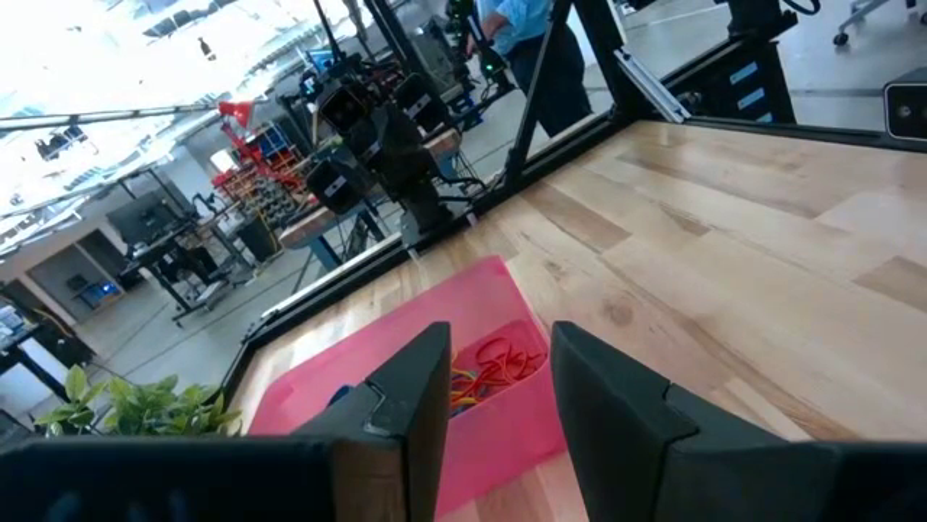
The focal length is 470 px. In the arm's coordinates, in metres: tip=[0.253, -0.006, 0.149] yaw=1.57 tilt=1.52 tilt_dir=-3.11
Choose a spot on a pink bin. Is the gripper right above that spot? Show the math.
Pink bin: at (503, 434)
Where the gripper would land: below the picture
Offset right in the picture ~ -0.061 m
Offset up in the picture ~ 0.122 m
Picture right, in the arm's axes = (cos(yaw), sin(yaw)) = (cos(1.57), sin(1.57)) = (0.001, 1.000)
Picture up, in the arm's axes = (-sin(yaw), cos(yaw)) = (-1.000, 0.001)
Move = offset right * picture right + offset up * picture up = -0.061 * (0.001, 1.000) + 0.122 * (-1.000, 0.001) = (-0.122, -0.061) m
New position = tip + move = (0.253, -0.006) + (-0.122, -0.061) = (0.131, -0.067) m
Distance to move = sqrt((-0.122)**2 + (-0.061)**2) = 0.136 m
Lined up (within 0.02 m)? 0.136 >= 0.02, so no
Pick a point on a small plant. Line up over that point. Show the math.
Small plant: at (152, 412)
Where the gripper would land: below the picture
Offset right in the picture ~ -0.316 m
Offset up in the picture ~ 0.194 m
Picture right, in the arm's axes = (cos(yaw), sin(yaw)) = (cos(1.57), sin(1.57)) = (0.001, 1.000)
Picture up, in the arm's axes = (-sin(yaw), cos(yaw)) = (-1.000, 0.001)
Move = offset right * picture right + offset up * picture up = -0.316 * (0.001, 1.000) + 0.194 * (-1.000, 0.001) = (-0.194, -0.316) m
New position = tip + move = (0.253, -0.006) + (-0.194, -0.316) = (0.059, -0.322) m
Distance to move = sqrt((-0.194)**2 + (-0.316)**2) = 0.371 m
Lined up before the move (within 0.02 m)? 0.371 >= 0.02, so no
